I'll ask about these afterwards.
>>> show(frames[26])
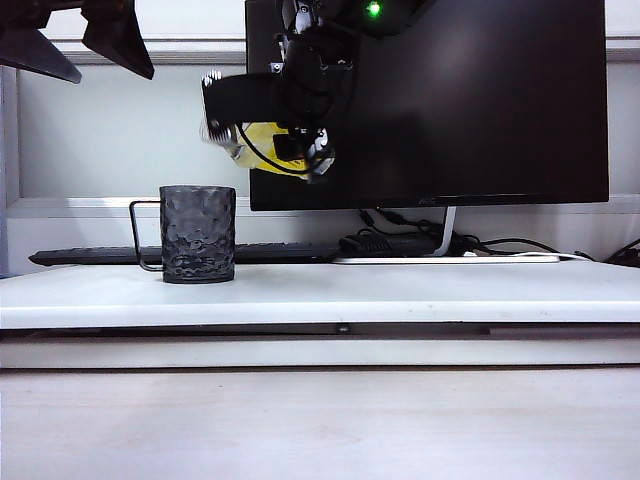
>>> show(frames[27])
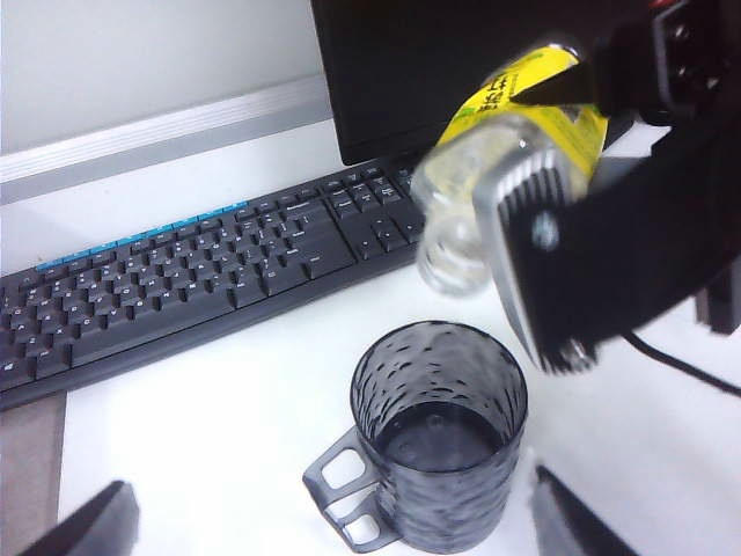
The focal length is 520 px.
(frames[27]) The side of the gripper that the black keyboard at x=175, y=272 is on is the left.
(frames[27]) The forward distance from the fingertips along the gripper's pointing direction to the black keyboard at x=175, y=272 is 30.0 cm.
